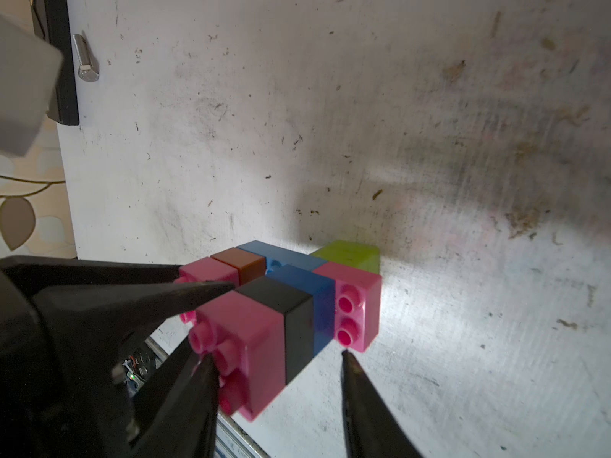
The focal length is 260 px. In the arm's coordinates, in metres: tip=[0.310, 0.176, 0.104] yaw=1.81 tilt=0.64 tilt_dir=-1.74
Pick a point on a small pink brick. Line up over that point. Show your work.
Small pink brick: at (359, 305)
Where the gripper would land: (289, 362)
Gap right in the picture ≈ 0.012 m
Gap up in the picture ≈ 0.008 m
Picture right, in the arm's axes = (cos(yaw), sin(yaw)) = (cos(1.81), sin(1.81)) = (-0.237, 0.972)
Picture up, in the arm's axes = (-sin(yaw), cos(yaw)) = (-0.972, -0.237)
Move = gap right * picture right + gap up * picture up = 0.012 * (-0.237, 0.972) + 0.008 * (-0.972, -0.237) = (-0.011, 0.010) m
Target = tip + move = (0.310, 0.176) + (-0.011, 0.010) = (0.299, 0.186) m
Distance to move = sqrt((-0.011)^2 + 0.010^2) = 0.015 m
Lined up already (within 0.02 m)? 0.015 < 0.02, so yes
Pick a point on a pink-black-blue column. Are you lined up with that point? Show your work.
Pink-black-blue column: at (277, 324)
Where the gripper would land: (289, 362)
Gap right in the picture ≈ -0.005 m
Gap up in the picture ≈ 0.015 m
Picture right, in the arm's axes = (cos(yaw), sin(yaw)) = (cos(1.81), sin(1.81)) = (-0.237, 0.972)
Picture up, in the arm's axes = (-sin(yaw), cos(yaw)) = (-0.972, -0.237)
Move = gap right * picture right + gap up * picture up = -0.005 * (-0.237, 0.972) + 0.015 * (-0.972, -0.237) = (-0.013, -0.008) m
Target = tip + move = (0.310, 0.176) + (-0.013, -0.008) = (0.297, 0.168) m
Distance to move = sqrt((-0.013)^2 + (-0.008)^2) = 0.015 m
Lined up (within 0.02 m)? 0.015 < 0.02, so yes
